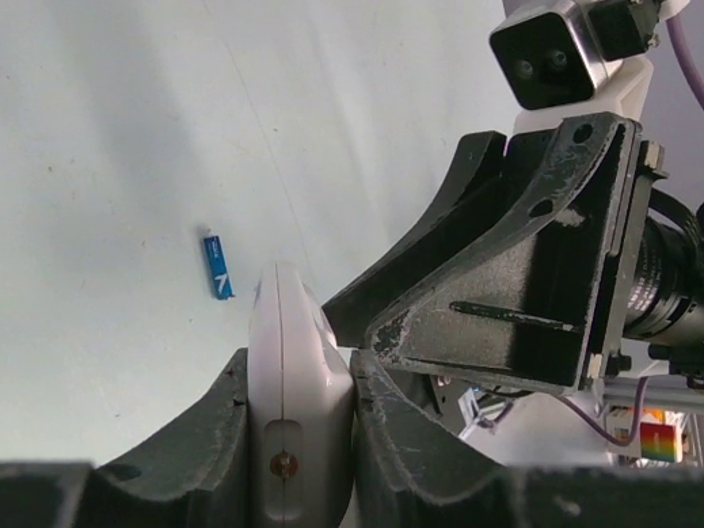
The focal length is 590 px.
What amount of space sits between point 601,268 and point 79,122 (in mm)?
278

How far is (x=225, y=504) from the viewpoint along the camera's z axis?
0.254 feet

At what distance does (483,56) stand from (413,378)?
1.236ft

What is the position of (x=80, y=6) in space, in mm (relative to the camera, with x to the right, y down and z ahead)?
(-155, -147, 328)

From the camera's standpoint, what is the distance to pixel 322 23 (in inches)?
18.82

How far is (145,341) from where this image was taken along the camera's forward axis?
0.34 meters

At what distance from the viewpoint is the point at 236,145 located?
1.328ft

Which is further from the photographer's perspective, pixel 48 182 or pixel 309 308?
pixel 48 182

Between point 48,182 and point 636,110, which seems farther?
point 48,182

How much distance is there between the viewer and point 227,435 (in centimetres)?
9.0

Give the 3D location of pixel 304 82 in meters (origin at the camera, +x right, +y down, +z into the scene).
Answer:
(-0.038, -0.141, 0.459)

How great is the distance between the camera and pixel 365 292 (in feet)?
0.74

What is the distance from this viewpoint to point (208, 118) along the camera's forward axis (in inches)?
15.28

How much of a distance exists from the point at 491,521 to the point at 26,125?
0.33 m

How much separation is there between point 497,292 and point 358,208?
0.30m

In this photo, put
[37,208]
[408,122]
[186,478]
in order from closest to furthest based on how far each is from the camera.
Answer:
[186,478]
[37,208]
[408,122]

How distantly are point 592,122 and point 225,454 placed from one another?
185 mm

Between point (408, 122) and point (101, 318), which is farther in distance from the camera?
point (408, 122)

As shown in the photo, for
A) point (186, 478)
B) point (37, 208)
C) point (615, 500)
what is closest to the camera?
point (615, 500)

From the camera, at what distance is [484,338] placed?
210 mm

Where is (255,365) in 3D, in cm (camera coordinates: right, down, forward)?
(-1.8, 1.9, 10.7)

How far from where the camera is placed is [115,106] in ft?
1.11

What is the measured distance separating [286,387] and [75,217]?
0.26 metres
